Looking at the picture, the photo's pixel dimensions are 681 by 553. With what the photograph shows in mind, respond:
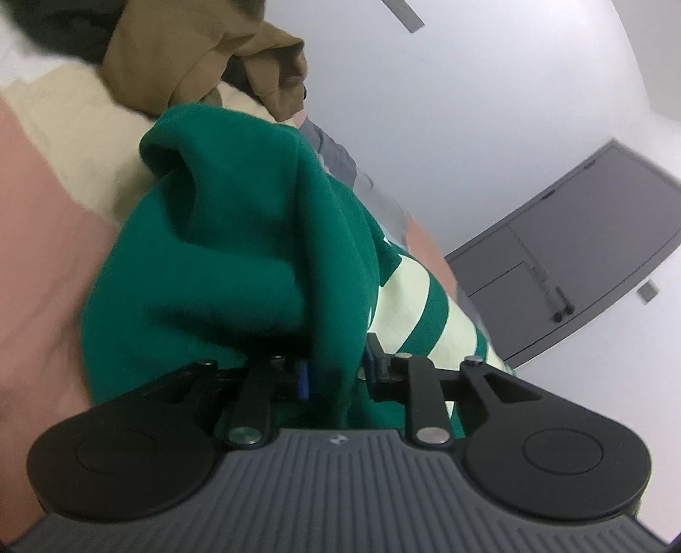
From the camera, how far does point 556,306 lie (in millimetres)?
1288

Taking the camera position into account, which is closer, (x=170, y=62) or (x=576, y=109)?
(x=170, y=62)

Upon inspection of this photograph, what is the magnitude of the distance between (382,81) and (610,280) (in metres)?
1.480

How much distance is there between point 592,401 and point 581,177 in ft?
4.451

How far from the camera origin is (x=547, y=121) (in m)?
1.400

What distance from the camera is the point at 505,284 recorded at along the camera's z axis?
1.568 m

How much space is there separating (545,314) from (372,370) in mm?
1568

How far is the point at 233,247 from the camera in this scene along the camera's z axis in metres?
0.112

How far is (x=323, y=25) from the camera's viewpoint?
1.135 m

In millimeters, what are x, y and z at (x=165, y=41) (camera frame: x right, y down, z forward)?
(-153, -205, 188)

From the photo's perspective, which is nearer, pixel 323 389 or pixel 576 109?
pixel 323 389

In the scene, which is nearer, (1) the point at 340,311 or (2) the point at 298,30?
(1) the point at 340,311

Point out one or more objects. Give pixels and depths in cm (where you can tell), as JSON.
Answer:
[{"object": "brown garment", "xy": [192, 51], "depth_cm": 21.1}, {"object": "grey door", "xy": [575, 264], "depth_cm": 131.4}, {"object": "large green sweatshirt", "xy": [238, 255], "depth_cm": 11.1}, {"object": "patchwork bedspread", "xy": [43, 255]}]

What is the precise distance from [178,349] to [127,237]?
4.9 cm

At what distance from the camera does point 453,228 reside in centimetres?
188.8

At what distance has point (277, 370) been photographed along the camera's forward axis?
95mm

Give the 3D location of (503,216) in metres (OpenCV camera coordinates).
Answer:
(1.043, -0.387, 1.830)

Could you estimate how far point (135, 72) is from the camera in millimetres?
184
